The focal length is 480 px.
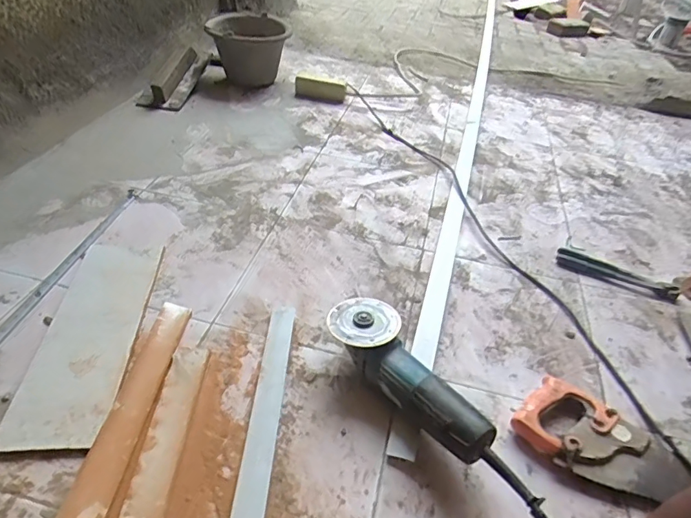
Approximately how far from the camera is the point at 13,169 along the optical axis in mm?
1004

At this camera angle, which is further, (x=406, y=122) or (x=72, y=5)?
(x=406, y=122)

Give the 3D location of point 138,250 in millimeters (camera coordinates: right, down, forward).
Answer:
(-371, -14, 857)

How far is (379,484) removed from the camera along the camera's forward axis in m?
0.588

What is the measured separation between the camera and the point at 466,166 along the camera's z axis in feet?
3.983

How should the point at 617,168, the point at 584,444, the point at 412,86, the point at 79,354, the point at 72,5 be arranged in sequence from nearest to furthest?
the point at 584,444
the point at 79,354
the point at 72,5
the point at 617,168
the point at 412,86

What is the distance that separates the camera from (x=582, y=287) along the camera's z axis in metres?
0.901

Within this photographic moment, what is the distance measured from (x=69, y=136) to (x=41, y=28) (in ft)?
0.779

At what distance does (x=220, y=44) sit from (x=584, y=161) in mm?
1088

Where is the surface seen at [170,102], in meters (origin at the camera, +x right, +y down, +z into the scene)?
(-0.486, -0.435, 1.325)

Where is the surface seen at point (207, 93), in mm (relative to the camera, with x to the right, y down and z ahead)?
(-413, -498, 1434)

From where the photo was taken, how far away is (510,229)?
104.0 centimetres

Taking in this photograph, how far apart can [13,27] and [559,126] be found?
4.626 feet

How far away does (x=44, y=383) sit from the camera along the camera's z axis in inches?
25.32

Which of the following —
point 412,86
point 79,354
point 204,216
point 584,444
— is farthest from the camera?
point 412,86

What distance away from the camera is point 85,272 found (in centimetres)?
81.2

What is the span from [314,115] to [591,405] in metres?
1.048

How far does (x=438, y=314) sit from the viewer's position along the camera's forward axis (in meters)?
0.815

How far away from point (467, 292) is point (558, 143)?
763 mm

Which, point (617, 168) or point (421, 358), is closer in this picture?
point (421, 358)

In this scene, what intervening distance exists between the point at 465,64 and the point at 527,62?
0.276 m

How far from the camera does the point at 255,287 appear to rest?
0.837 metres
